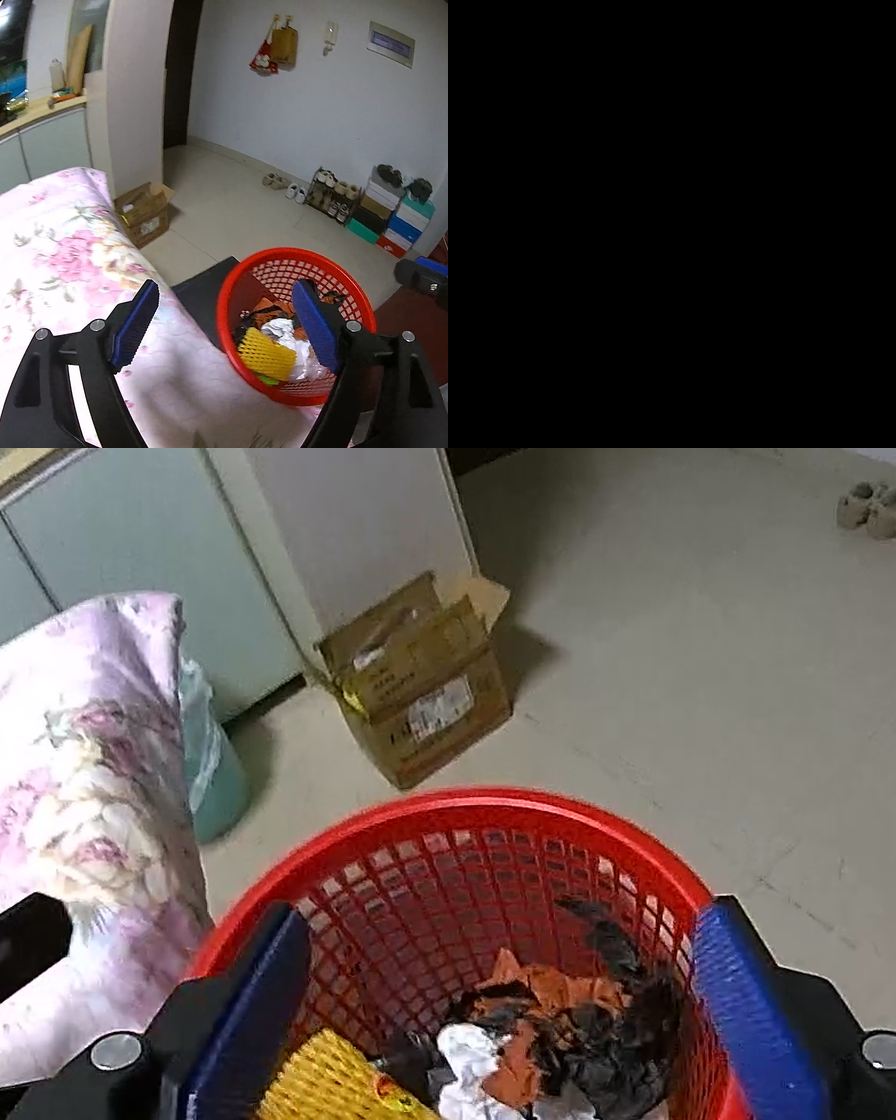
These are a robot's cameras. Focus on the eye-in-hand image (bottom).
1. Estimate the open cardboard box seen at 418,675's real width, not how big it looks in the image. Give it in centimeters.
~28.4 cm
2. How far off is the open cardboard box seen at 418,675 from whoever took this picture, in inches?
~44.8 in
